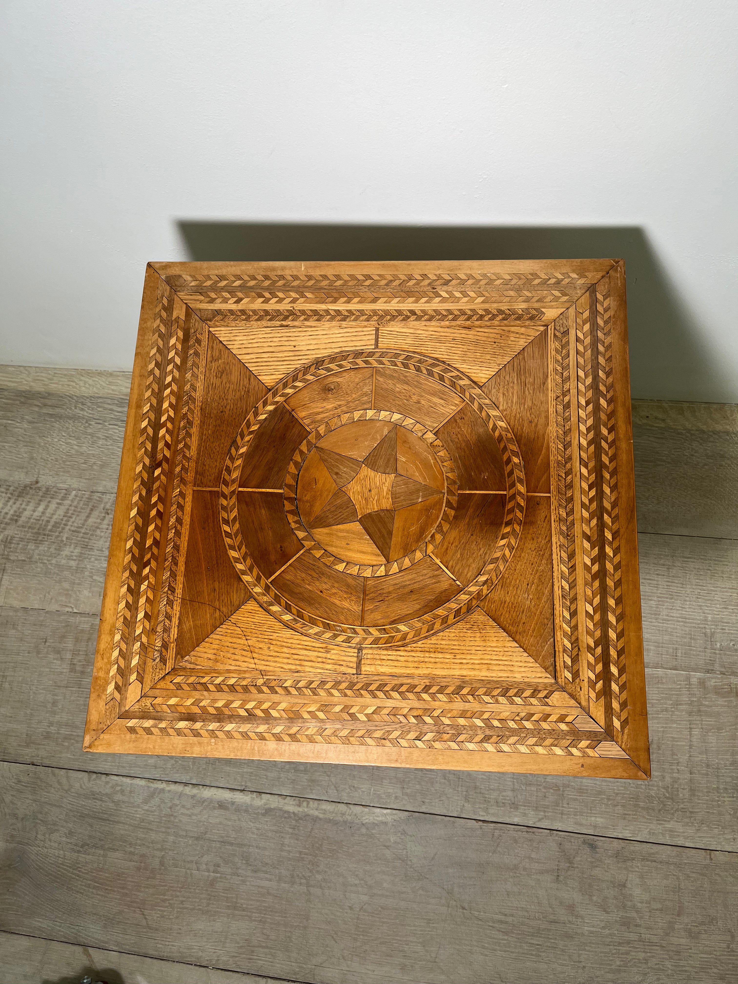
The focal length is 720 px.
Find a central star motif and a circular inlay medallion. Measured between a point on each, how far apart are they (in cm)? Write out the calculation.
Central star motif: at (371, 492), depth: about 62.8 cm
Circular inlay medallion: at (371, 497), depth: about 62.7 cm
Difference in the image plane: about 0.4 cm
Depth difference = 62.8 - 62.7 = 0.1 cm
Total distance = sqrt(difference in the image plane^2 + depth difference^2) = sqrt(0.4^2 + 0.1^2) = 0.4 cm
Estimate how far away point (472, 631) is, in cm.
59.2
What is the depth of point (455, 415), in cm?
64.0
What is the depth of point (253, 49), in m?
0.622
